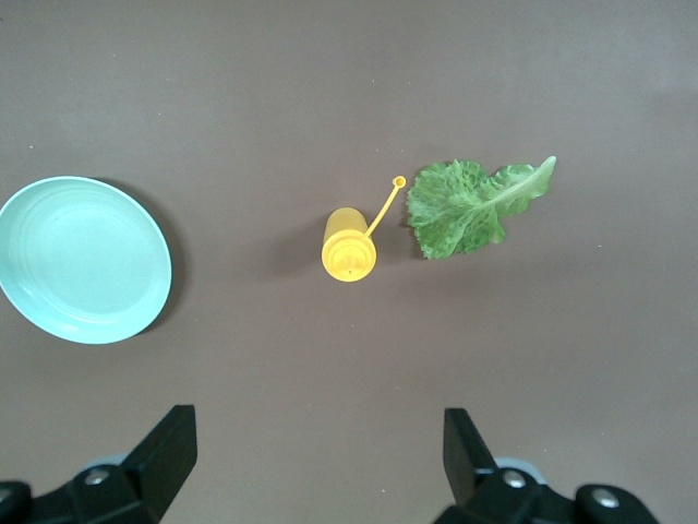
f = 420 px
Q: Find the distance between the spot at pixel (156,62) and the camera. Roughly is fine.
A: Estimated at 45 centimeters.
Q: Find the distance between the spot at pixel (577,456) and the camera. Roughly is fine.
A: Estimated at 61 centimeters.
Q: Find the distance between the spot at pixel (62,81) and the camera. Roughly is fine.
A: Estimated at 45 centimeters.
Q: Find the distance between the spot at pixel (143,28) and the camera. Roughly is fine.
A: Estimated at 44 centimeters.
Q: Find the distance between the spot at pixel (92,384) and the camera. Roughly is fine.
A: Estimated at 55 centimeters.
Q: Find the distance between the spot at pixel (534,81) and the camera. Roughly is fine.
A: Estimated at 47 centimeters.
